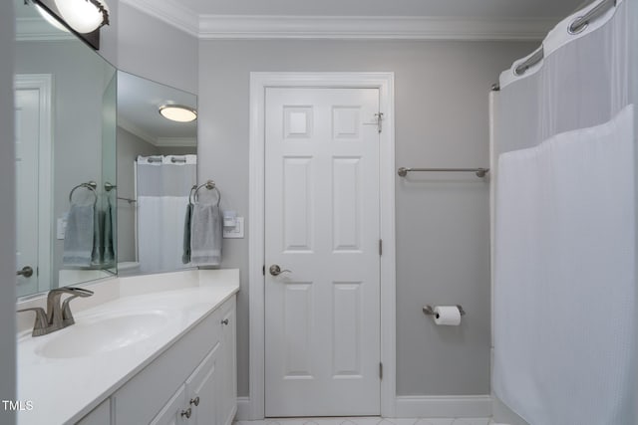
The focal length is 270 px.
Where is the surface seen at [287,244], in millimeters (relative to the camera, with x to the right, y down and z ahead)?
(-195, 198, 1664)

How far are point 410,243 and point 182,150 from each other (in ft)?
4.89

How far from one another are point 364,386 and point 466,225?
1183 mm

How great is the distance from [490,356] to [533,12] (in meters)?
2.12

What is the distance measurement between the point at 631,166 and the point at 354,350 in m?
1.51

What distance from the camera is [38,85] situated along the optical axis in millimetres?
1013

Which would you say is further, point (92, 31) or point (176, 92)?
point (176, 92)

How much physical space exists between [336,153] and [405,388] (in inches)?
59.7

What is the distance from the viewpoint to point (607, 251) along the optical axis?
95 centimetres

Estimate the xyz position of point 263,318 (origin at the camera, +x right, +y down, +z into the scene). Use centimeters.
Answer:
(-34, 65, 164)

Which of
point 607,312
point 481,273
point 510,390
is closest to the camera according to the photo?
point 607,312

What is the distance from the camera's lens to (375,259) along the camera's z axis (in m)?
1.67

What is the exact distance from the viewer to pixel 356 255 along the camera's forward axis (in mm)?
1667

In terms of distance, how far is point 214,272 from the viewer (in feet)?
5.32

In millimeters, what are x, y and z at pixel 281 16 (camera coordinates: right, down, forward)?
(-227, -1192, 1625)

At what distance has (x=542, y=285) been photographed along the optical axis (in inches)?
47.0

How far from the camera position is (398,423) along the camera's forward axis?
5.24 feet

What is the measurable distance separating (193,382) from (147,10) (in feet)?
6.29

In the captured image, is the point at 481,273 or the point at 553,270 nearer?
the point at 553,270

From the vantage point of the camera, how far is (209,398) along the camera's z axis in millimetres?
1188

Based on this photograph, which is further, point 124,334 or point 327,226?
point 327,226

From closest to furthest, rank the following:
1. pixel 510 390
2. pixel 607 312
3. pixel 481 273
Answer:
pixel 607 312
pixel 510 390
pixel 481 273

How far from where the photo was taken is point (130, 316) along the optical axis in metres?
1.14
